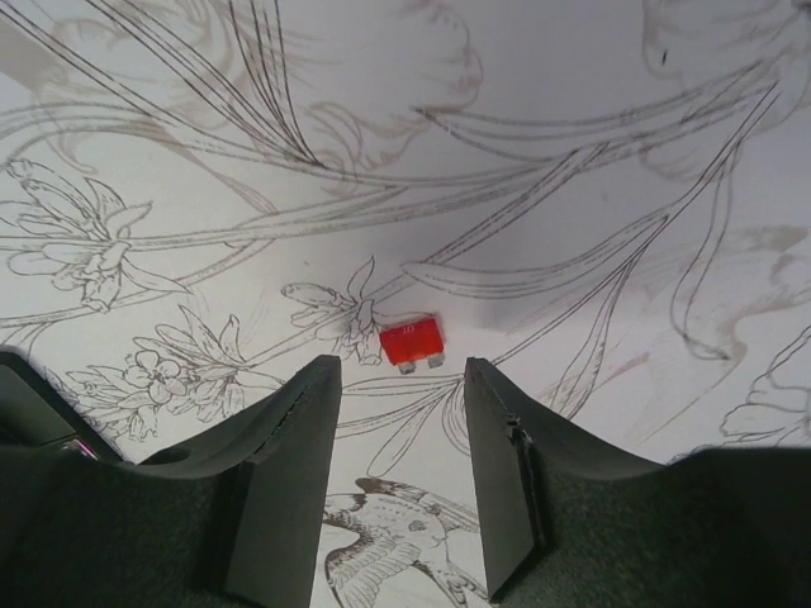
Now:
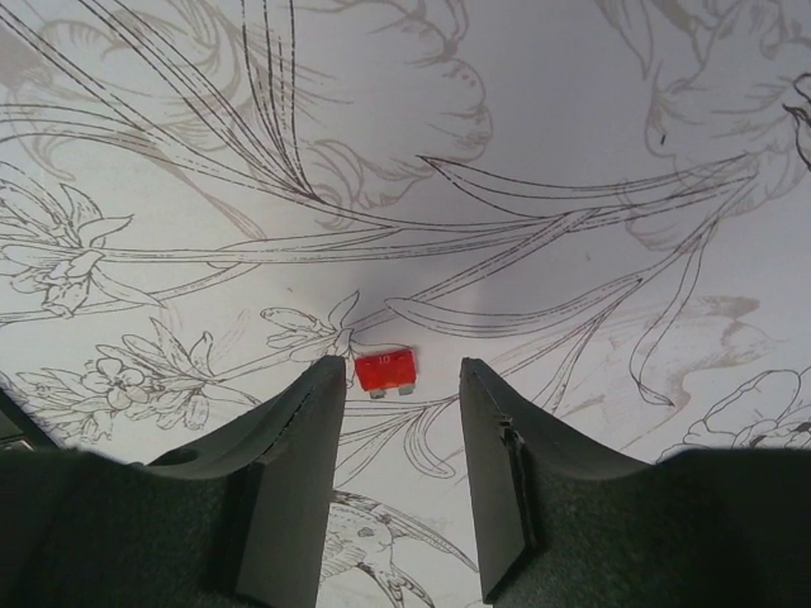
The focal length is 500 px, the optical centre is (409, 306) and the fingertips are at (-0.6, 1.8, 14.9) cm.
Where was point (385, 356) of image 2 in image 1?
[409, 326]
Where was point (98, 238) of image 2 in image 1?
[123, 229]
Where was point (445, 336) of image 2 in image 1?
[467, 299]
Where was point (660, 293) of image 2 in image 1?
[691, 229]
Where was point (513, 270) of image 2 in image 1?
[528, 220]
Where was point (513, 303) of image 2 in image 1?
[533, 256]
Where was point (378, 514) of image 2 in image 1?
[426, 505]
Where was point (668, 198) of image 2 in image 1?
[681, 122]
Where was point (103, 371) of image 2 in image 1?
[142, 365]
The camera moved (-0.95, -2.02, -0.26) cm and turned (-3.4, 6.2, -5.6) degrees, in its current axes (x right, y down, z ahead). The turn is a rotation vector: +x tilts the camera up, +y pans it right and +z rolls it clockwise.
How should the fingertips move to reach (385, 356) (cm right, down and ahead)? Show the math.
Match in image 1: (409, 326)
Lens distortion: small
Without the rotation = (409, 326) rotated by (3.4, -6.2, 5.6) degrees = (354, 294)
Disparity in y = 294 - 356 = -62 px
Pixels from centre = 294 - 306 = -12 px
Depth = (focal length · move down - pixels from centre · move ahead) / disparity = (500 · (-2.02) - (-12) · (-0.26)) / (-62) = (-1010 - 3.12) / (-62) = -1013.12 / (-62) = 16.3 cm
Right of the camera = (x - centre x) · depth / focal length = (385 - 409) · 16.3 / 500 = -0.8 cm
Down from the camera = (y - centre y) · depth / focal length = (356 - 306) · 16.3 / 500 = 1.6 cm
From the fingertips = (right, down, depth) - fingertips = (-0.8, 1.6, 16.3) - (-0.6, 1.8, 14.9) = (-0.2, -0.2, 1.4) cm
If I closed now, would that point be between the fingertips? maybe
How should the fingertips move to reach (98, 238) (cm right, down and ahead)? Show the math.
Match in image 1: (123, 229)
Lens distortion: small
Without the rotation = (123, 229) rotated by (3.4, -6.2, 5.6) degrees = (53, 159)
Disparity in y = 159 - 238 = -79 px
Pixels from centre = 159 - 306 = -147 px
Depth = (focal length · move down - pixels from centre · move ahead) / disparity = (500 · (-2.02) - (-147) · (-0.26)) / (-79) = (-1010 - 38.22) / (-79) = -1048.22 / (-79) = 13.3 cm
Right of the camera = (x - centre x) · depth / focal length = (98 - 409) · 13.3 / 500 = -8.3 cm
Down from the camera = (y - centre y) · depth / focal length = (238 - 306) · 13.3 / 500 = -1.8 cm
From the fingertips = (right, down, depth) - fingertips = (-8.3, -1.8, 13.3) - (-0.6, 1.8, 14.9) = (-7.7, -3.6, -1.6) cm
If I closed now, would that point be between the fingertips? no
